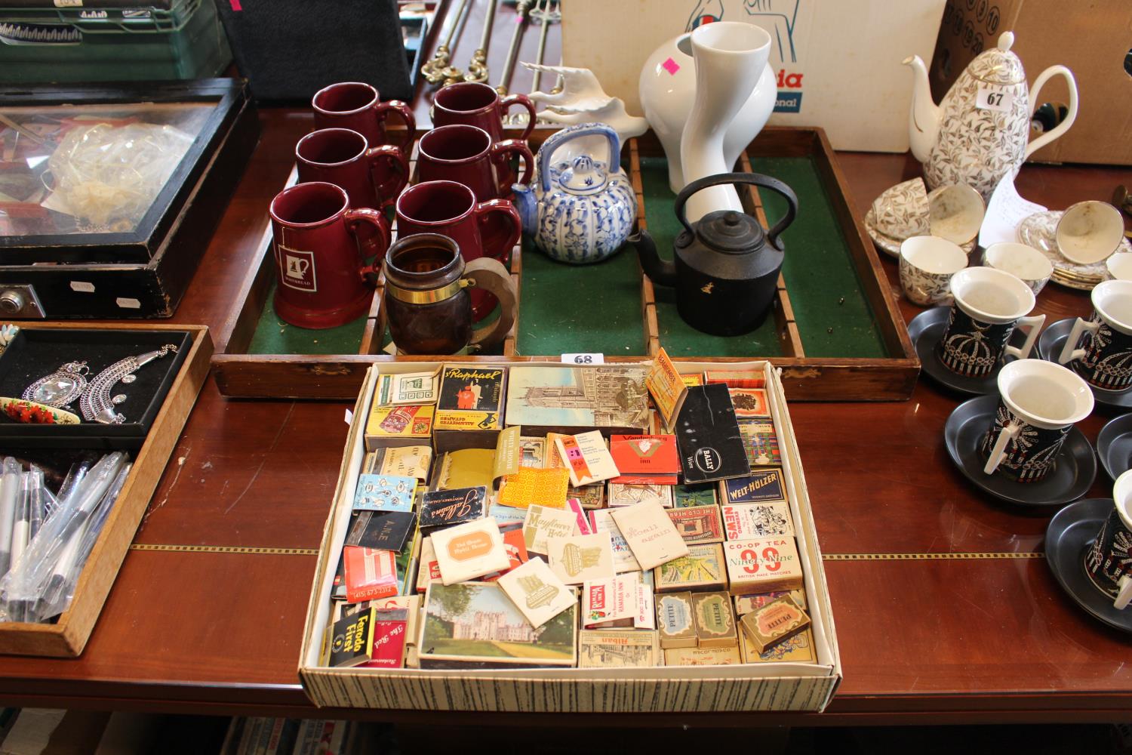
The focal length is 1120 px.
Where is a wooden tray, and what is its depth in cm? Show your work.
Location: (638, 298)
Endpoints: (213, 360), (887, 281)
Apparent span = √((887 - 213)² + (360 - 281)²) = 679 px
Physical span ≈ 66.6 cm
Depth = focal length × physical span / apparent span = 1120 × 66.6 / 679 = 109.9 cm
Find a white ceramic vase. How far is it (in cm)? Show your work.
Location: (719, 106)
Endpoints: (699, 219), (735, 22)
Apparent span = √((735 - 699)² + (219 - 22)²) = 200 px
Physical span ≈ 20.6 cm
Depth = focal length × physical span / apparent span = 1120 × 20.6 / 200 = 115.4 cm
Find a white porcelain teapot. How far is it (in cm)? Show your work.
Location: (980, 120)
Endpoints: (917, 158), (1066, 68)
Apparent span = √((1066 - 917)² + (158 - 68)²) = 174 px
Physical span ≈ 18.4 cm
Depth = focal length × physical span / apparent span = 1120 × 18.4 / 174 = 118.4 cm
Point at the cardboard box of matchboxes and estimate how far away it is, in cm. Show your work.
Location: (575, 680)
Endpoints: (308, 621), (833, 626)
Apparent span = √((833 - 308)² + (626 - 621)²) = 525 px
Physical span ≈ 38.2 cm
Depth = focal length × physical span / apparent span = 1120 × 38.2 / 525 = 81.5 cm
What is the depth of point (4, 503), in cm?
94.3
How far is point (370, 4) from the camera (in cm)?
134.6
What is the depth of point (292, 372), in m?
1.038
